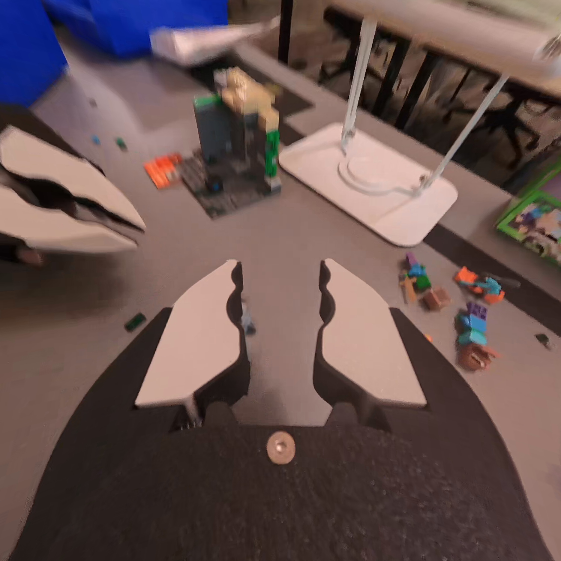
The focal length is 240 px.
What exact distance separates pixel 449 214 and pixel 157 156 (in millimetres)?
401

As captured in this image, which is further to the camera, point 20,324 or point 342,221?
point 342,221

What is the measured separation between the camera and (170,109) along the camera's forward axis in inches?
15.29

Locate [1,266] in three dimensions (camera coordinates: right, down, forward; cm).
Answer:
(-26.1, -1.4, 22.7)

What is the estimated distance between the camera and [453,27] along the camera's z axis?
0.179 m

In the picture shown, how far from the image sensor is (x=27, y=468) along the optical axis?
0.159 m

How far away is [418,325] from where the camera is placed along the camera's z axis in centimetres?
23.6

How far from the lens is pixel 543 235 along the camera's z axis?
281mm

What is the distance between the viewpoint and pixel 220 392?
69 mm

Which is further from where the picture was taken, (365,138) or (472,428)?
(365,138)

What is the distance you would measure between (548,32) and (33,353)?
43.0 centimetres

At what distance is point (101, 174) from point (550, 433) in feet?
1.297

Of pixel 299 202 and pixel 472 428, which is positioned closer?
pixel 472 428

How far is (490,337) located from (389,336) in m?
0.232

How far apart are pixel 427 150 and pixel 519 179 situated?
1.255 meters

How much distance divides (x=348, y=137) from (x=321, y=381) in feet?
1.281

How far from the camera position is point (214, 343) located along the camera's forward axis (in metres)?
0.078

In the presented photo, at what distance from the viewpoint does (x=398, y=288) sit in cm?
25.5

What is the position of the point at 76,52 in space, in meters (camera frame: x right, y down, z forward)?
(-0.389, -0.436, 0.457)

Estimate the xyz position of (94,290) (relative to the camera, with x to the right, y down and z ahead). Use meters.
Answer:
(-0.172, 0.009, 0.223)

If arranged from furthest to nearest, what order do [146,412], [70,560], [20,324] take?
[20,324] > [146,412] > [70,560]

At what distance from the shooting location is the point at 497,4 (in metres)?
0.161

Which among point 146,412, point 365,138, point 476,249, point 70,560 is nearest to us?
point 70,560
